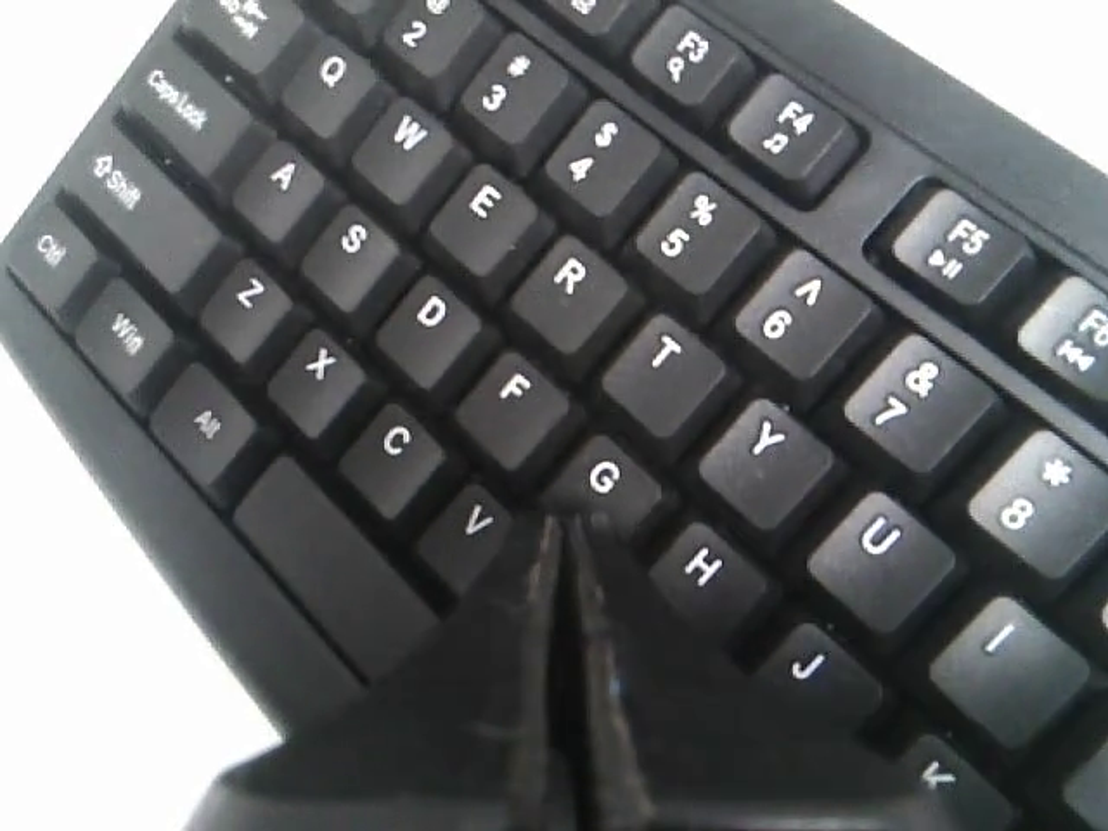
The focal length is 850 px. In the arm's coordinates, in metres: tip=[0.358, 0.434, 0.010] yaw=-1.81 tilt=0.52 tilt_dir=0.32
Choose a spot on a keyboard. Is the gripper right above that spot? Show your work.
Keyboard: at (378, 277)
Spot straight below the gripper: (573, 613)
Gap right in the image: about -0.034 m
Gap up in the image: about 0.051 m
Image right, in the arm's axes = (cos(yaw), sin(yaw)) = (cos(-1.81), sin(-1.81)) = (-0.237, -0.972)
Image up, in the arm's axes = (-sin(yaw), cos(yaw)) = (0.972, -0.237)
Move = gap right * image right + gap up * image up = -0.034 * (-0.237, -0.972) + 0.051 * (0.972, -0.237) = (0.058, 0.021) m
Goal = tip + move = (0.358, 0.434) + (0.058, 0.021) = (0.416, 0.455) m
Distance to move = sqrt(0.058^2 + 0.021^2) = 0.062 m
Lined up (within 0.02 m)? 0.062 >= 0.02, so no
